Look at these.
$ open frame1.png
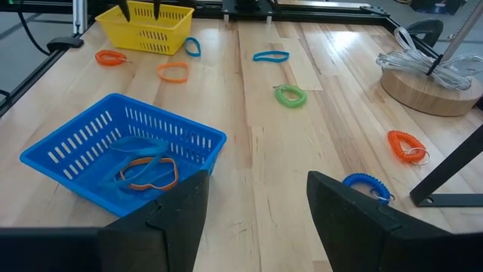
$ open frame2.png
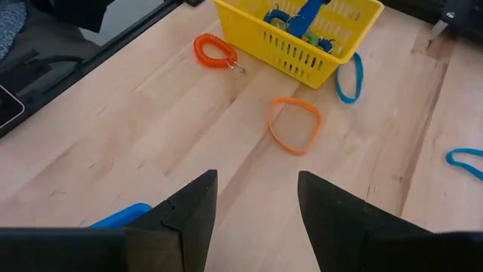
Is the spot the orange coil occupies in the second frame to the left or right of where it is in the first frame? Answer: Left.
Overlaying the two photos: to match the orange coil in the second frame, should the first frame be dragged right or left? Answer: Left.
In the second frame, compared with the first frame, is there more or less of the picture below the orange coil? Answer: More.
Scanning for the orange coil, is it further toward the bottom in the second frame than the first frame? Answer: No.
